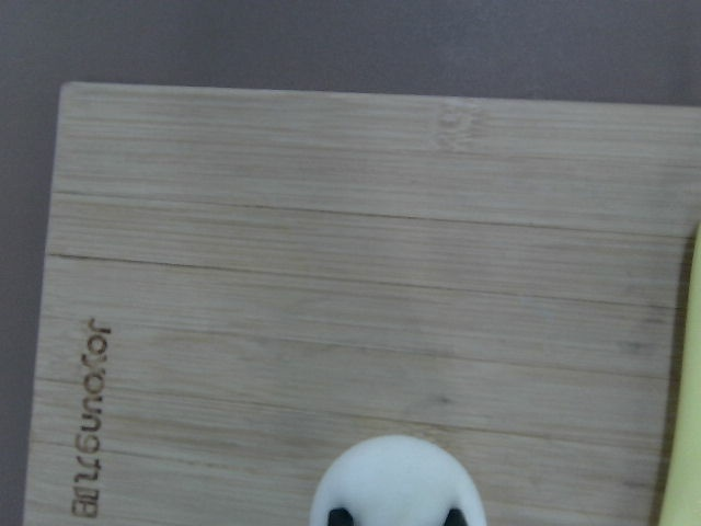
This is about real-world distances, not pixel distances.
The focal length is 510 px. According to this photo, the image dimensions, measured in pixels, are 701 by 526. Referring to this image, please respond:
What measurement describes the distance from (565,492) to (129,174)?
0.605 feet

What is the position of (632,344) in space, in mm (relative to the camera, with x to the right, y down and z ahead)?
(90, 27, 163)

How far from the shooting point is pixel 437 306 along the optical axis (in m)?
0.17

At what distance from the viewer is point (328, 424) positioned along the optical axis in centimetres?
17.3

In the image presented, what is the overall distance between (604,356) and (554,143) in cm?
7.1

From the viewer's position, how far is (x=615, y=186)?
165mm

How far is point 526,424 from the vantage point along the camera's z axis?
0.17m

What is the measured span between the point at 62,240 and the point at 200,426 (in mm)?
84

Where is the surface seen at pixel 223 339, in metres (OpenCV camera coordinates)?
(-0.045, 0.027, 0.177)

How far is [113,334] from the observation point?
7.14 inches

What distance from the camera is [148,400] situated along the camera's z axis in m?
0.18

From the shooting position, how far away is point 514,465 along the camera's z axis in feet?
0.55

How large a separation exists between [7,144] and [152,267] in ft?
0.28

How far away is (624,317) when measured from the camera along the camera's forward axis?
0.535 feet

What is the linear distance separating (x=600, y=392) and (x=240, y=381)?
0.393 ft

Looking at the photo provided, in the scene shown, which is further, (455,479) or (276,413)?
(276,413)

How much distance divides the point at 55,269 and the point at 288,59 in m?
0.12

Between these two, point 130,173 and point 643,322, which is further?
point 130,173

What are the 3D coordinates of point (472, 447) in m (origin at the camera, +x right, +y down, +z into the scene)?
(0.040, 0.062, 0.168)

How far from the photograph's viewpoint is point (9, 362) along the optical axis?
19.8cm

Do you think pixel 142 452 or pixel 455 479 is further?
pixel 142 452
